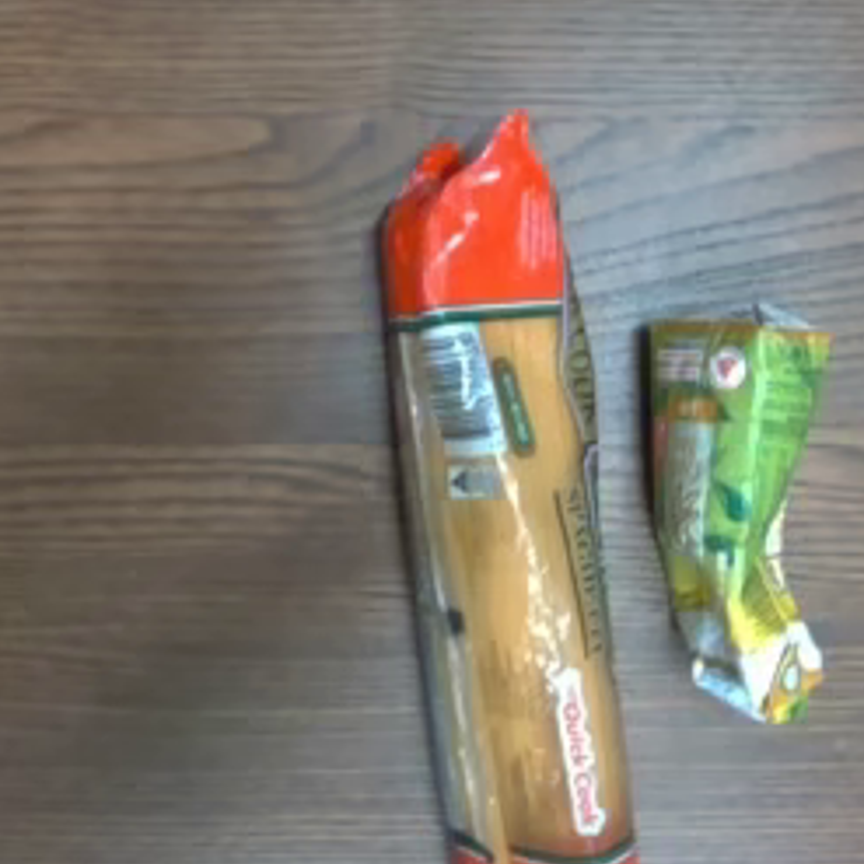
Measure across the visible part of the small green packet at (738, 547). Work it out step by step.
Actual size: about 13.2 cm
Edge pixels: (738, 320), (738, 711)
Size in the image = 711 - 320 = 391 px
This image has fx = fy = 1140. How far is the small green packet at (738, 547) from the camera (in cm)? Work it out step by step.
Depth = focal length * actual size / size in the image = 1140 * 13.2 / 391 = 38.5 cm
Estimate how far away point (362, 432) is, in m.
0.425
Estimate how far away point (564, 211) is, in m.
0.437
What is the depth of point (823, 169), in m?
0.445
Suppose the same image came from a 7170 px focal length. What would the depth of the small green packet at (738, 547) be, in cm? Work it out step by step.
Depth = focal length * actual size / size in the image = 7170 * 13.2 / 391 = 242.1 cm
